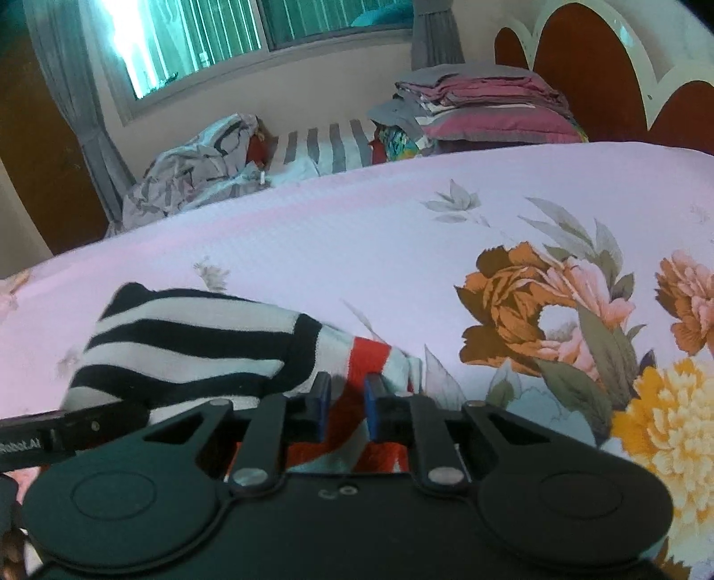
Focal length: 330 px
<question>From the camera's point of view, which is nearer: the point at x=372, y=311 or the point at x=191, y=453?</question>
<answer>the point at x=191, y=453</answer>
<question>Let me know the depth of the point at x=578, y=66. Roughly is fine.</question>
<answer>675 mm</answer>
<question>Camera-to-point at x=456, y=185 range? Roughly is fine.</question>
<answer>298 mm</answer>
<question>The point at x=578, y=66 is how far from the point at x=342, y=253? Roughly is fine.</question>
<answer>1127 mm</answer>
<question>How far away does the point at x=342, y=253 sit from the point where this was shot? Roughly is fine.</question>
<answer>261 mm</answer>
